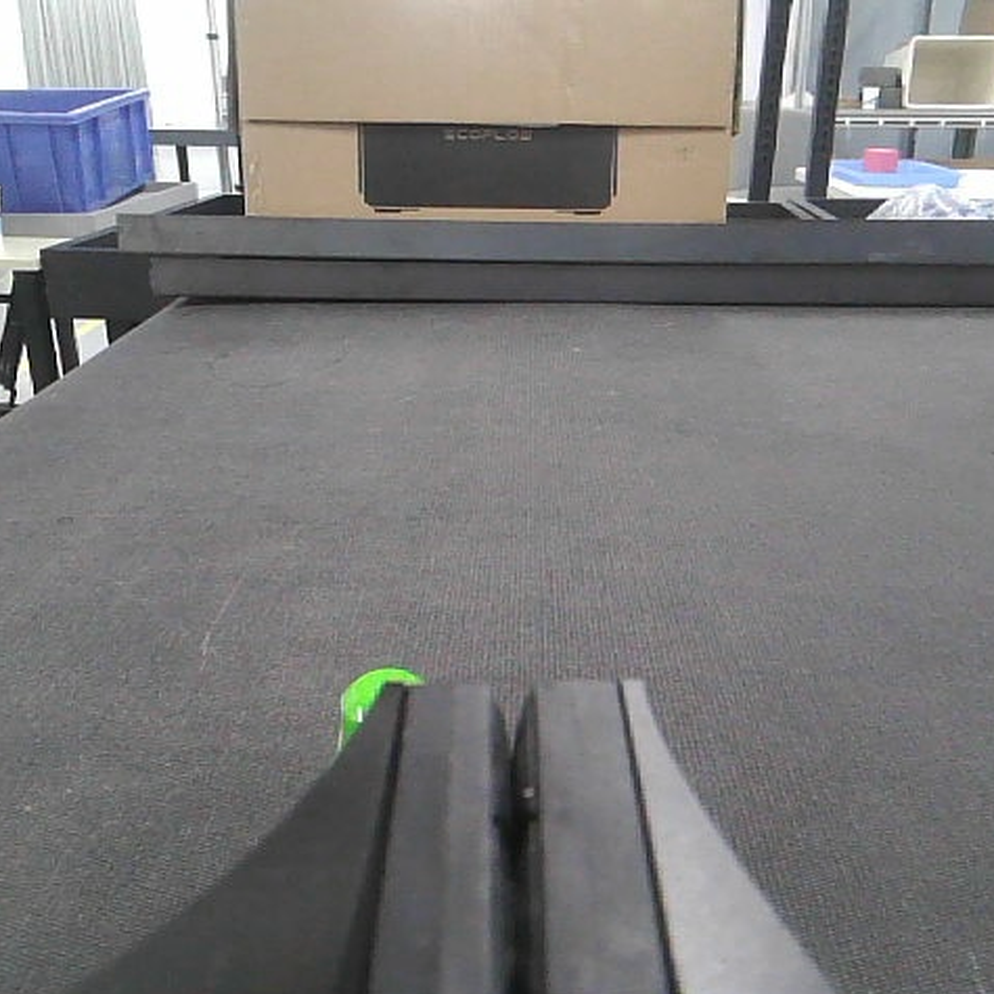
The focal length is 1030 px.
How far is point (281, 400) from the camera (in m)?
0.723
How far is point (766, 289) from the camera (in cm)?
94.5
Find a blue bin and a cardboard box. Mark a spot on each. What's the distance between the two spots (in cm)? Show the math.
Blue bin: pixel (3, 143), depth ≈ 165.3 cm
Cardboard box: pixel (486, 103), depth ≈ 98.1 cm
Offset in the image plane ≈ 78.6 cm
Depth offset = 165.3 - 98.1 = 67.2 cm
Total distance = sqrt(offset in the image plane^2 + depth offset^2) = sqrt(78.6^2 + 67.2^2) = 103.4 cm
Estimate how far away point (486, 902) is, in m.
0.078
